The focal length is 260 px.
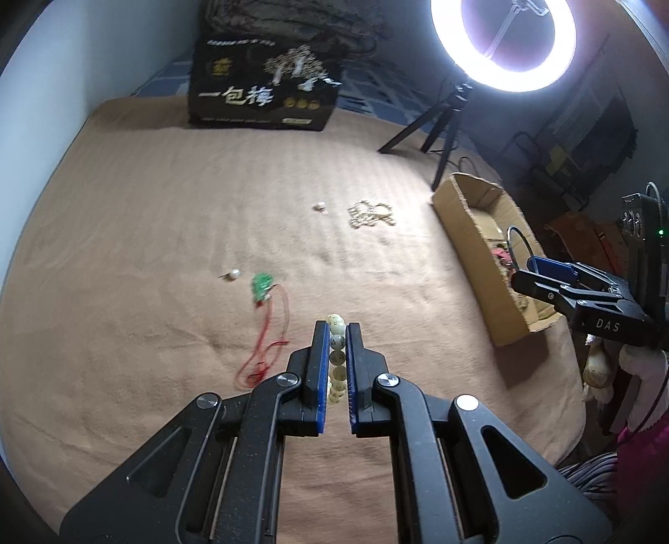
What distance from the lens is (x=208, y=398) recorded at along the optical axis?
6.6cm

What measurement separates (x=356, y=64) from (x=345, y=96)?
47.0 centimetres

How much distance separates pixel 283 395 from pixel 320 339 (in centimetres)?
3.5

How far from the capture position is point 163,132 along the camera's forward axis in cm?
29.6

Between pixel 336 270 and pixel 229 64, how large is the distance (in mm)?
328

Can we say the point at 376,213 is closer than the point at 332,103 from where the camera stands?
Yes

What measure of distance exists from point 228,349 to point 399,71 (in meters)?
1.404

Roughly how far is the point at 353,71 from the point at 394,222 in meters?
0.767

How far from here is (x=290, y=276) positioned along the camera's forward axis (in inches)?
9.81

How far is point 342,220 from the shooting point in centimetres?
30.8

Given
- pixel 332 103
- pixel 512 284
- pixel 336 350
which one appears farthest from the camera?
pixel 332 103

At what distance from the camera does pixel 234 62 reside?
26.2 centimetres

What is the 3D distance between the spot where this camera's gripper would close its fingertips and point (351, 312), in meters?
0.120

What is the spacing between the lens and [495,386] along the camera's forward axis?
25.2cm

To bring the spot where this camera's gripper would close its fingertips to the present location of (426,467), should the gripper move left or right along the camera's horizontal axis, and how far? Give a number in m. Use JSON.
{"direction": "right", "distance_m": 0.021}

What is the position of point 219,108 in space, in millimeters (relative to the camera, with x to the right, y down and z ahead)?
(-173, -232, 304)

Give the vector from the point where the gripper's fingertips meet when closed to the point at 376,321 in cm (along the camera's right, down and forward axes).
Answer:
(4.1, 2.3, 12.1)

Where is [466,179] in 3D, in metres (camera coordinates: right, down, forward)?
(0.215, -0.138, 0.369)

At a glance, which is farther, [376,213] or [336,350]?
[376,213]

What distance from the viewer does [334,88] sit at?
0.346 meters

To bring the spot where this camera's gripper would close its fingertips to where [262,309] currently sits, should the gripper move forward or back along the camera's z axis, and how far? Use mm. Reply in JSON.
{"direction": "forward", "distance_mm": 92}

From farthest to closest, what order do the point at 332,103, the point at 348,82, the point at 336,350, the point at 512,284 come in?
the point at 348,82
the point at 332,103
the point at 512,284
the point at 336,350

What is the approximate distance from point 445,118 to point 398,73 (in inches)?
35.63

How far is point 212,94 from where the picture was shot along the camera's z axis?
282 millimetres

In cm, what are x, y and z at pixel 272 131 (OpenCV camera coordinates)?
(-10.1, -21.4, 36.8)

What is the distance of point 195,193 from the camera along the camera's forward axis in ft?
0.857

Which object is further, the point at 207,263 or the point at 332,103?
the point at 332,103
